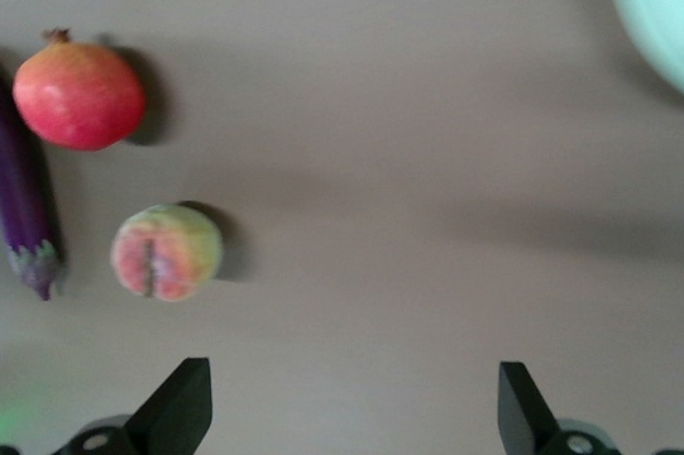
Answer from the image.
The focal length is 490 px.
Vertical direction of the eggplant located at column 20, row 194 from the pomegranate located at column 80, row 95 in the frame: down
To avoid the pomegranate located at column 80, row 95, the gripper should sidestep right.
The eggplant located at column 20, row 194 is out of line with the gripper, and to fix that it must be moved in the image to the right.
